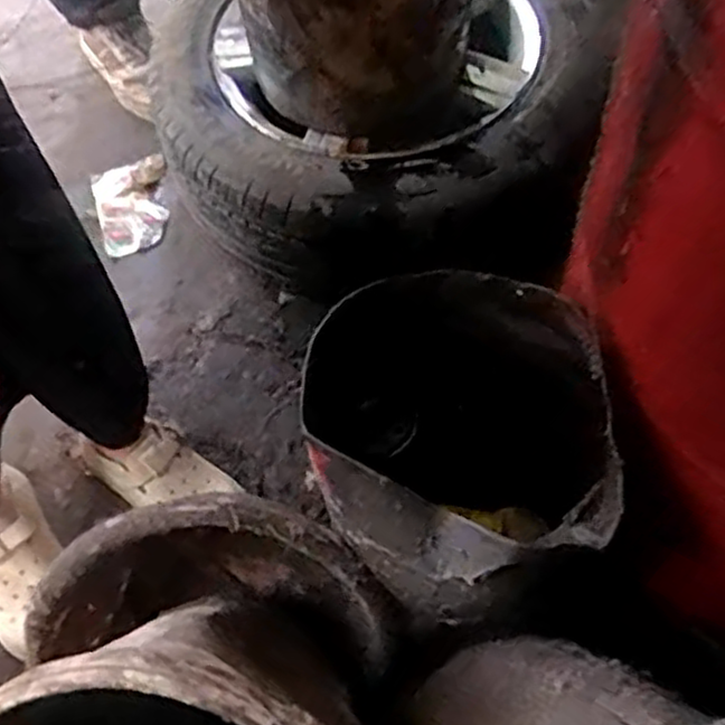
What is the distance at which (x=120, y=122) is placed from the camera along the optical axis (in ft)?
4.27

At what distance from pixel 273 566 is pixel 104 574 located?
0.17 metres

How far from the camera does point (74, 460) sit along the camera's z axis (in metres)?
1.00

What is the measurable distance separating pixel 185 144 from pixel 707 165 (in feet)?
2.19

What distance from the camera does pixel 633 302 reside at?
593 mm

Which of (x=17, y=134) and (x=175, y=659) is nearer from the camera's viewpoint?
(x=175, y=659)

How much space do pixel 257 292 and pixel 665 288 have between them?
0.62m

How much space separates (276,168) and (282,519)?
0.42m

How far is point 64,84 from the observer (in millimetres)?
1311

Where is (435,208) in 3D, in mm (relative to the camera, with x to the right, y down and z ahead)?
(82, -172, 894)

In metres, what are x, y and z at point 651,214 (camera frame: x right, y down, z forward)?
(0.193, -0.099, 0.533)

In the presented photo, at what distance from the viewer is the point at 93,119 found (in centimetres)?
131.3

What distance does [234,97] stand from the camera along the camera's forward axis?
97.9 cm

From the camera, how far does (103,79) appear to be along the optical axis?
4.217 ft

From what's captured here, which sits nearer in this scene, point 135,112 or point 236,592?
point 236,592

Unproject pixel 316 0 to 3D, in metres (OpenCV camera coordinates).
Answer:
(-0.045, -0.351, 0.775)

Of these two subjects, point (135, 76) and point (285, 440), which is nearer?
point (285, 440)

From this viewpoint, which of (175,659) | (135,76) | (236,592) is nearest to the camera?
(175,659)

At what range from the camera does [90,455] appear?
97.4 centimetres

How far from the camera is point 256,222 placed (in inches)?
36.84

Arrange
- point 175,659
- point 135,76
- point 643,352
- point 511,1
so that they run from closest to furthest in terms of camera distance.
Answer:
point 175,659 < point 643,352 < point 511,1 < point 135,76

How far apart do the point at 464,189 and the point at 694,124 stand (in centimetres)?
44.9

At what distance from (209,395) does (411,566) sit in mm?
490
